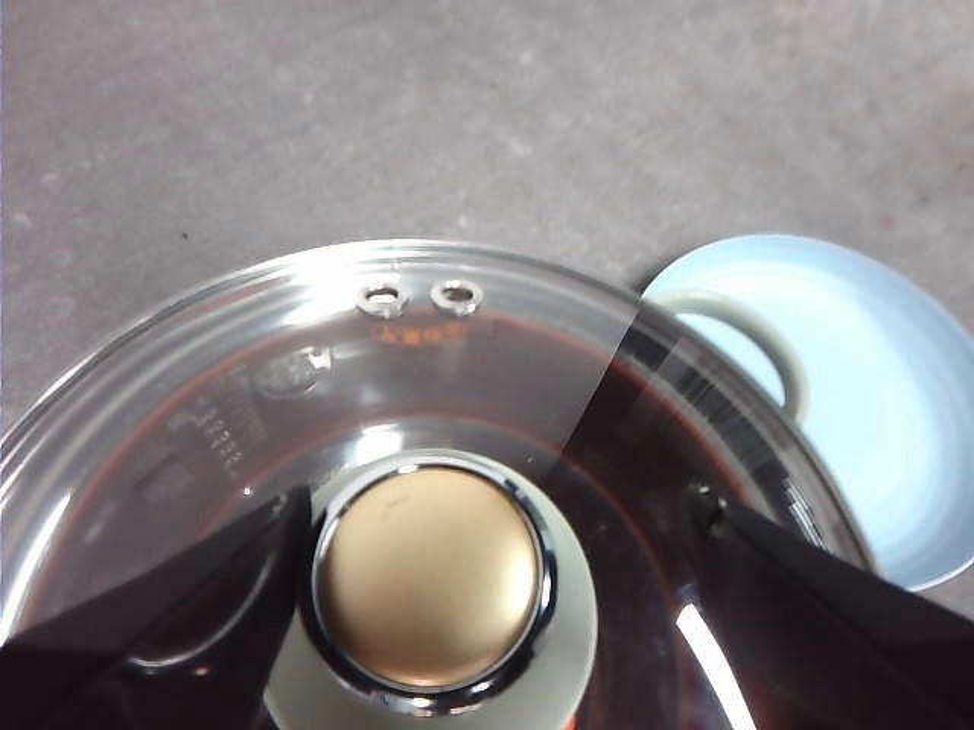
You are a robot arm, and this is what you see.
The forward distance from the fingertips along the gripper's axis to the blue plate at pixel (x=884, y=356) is 26 cm.
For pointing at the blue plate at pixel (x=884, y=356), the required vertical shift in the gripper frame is down.
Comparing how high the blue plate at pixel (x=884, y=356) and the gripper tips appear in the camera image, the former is higher.
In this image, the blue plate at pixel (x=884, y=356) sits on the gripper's right.
